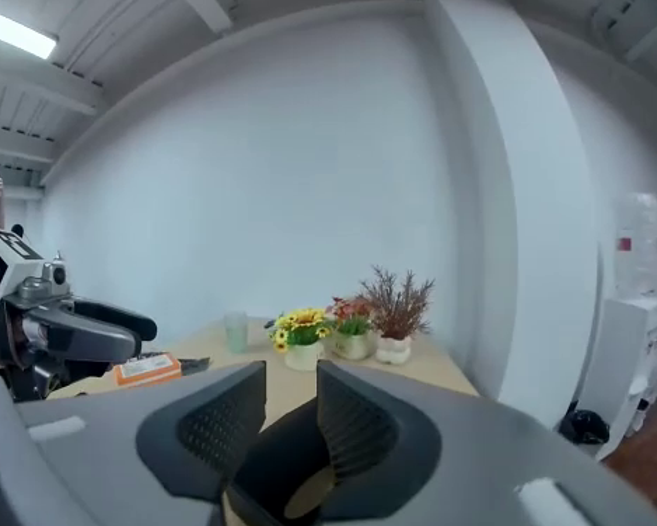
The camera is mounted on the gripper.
closer to camera (the spot at (406, 401) vs the spot at (299, 204)) = The spot at (406, 401).
the spot at (114, 237) compared to the spot at (439, 393), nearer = The spot at (439, 393).
the spot at (415, 267) → the spot at (439, 393) length = 0.971 m.
the spot at (415, 267) camera depth = 0.973 m.
depth reading for the spot at (212, 122) = 1.046 m.
the spot at (304, 211) distance from lens = 1.012 m.
